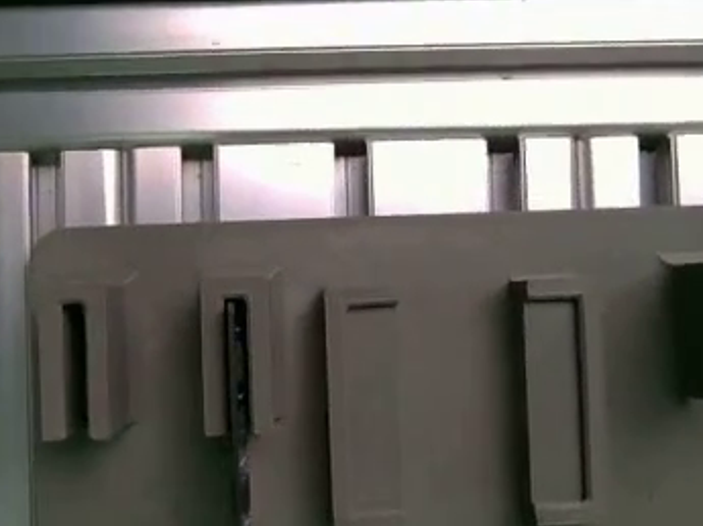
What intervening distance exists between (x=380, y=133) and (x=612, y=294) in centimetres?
7.1

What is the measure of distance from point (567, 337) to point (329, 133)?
0.254 feet

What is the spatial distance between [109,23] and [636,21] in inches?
5.38

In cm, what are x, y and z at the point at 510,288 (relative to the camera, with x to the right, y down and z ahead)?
(3.9, 0.7, 20.7)

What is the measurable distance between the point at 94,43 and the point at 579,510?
16.6 cm

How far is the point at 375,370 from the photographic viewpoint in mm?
194

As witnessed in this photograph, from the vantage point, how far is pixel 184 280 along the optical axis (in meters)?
0.20

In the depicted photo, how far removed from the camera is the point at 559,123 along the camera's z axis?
218 mm

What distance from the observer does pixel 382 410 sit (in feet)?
0.64

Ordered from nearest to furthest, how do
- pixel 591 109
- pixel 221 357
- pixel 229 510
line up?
pixel 221 357
pixel 229 510
pixel 591 109

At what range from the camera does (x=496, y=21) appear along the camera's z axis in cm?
21.6

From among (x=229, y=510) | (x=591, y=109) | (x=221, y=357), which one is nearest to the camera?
(x=221, y=357)

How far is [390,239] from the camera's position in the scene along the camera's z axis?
204mm

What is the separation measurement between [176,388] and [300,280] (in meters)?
0.04

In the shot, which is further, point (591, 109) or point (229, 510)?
point (591, 109)

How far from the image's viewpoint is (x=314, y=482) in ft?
0.65

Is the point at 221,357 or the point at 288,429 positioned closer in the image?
the point at 221,357

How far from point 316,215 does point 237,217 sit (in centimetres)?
2.0

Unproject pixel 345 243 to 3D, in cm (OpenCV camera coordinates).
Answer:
(-0.2, -0.5, 20.3)

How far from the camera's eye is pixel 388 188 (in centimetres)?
21.1

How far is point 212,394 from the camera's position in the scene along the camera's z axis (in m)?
0.18

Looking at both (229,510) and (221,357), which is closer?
(221,357)

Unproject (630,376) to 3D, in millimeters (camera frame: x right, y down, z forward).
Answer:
(69, 29, 210)
